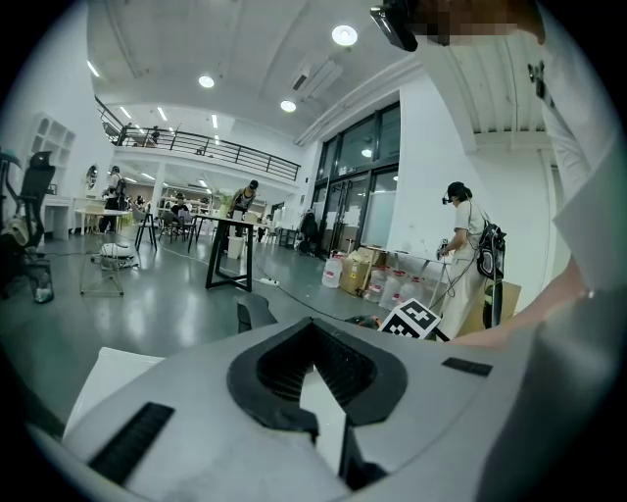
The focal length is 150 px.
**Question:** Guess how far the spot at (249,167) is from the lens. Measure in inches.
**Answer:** 189 inches

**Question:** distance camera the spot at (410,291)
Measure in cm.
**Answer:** 148 centimeters

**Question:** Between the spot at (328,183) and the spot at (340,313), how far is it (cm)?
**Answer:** 409 centimeters

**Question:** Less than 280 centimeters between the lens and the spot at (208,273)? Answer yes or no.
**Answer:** yes

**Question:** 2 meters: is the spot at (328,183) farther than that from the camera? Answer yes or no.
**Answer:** yes

